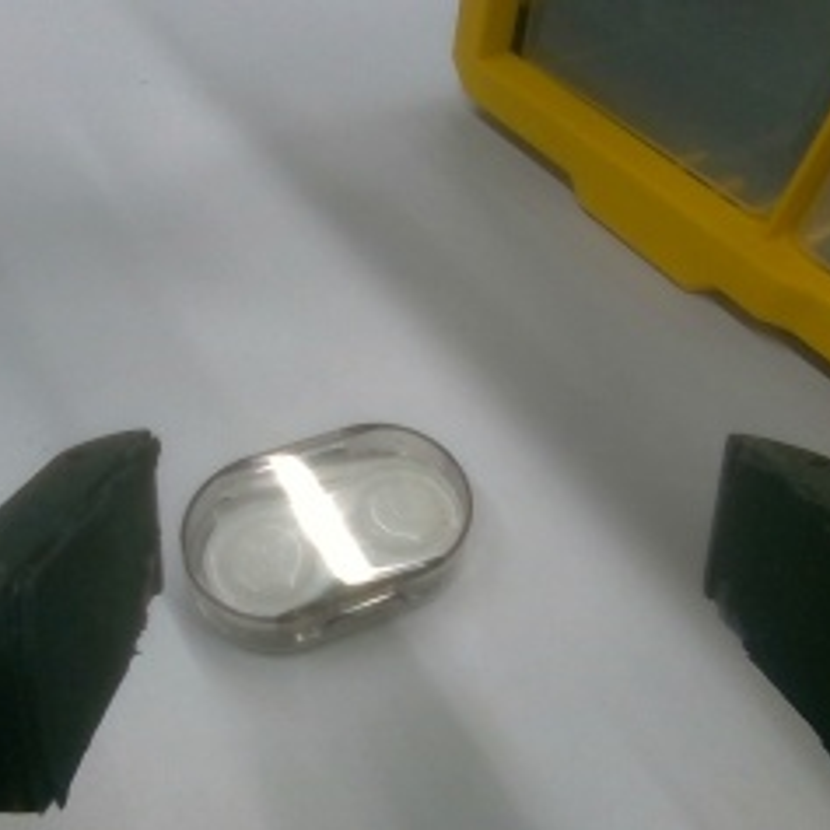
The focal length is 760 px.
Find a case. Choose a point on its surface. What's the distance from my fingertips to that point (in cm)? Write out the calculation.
Where the fingertips would meet: pixel (423, 464), depth ≈ 11.2 cm
Case: pixel (327, 534), depth ≈ 15.8 cm
Forward = object depth − fingertip depth = 15.8 − 11.2 = 4.6 cm
Right of the fingertips ≈ -1.6 cm
Down from the fingertips ≈ 1.7 cm
Straight-line distance = √(forward² + right² + down²) = √(4.6² + (-1.6)² + 1.7²) = 5.2 cm
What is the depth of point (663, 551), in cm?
18.1
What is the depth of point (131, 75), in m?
0.296
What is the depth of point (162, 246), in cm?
23.6
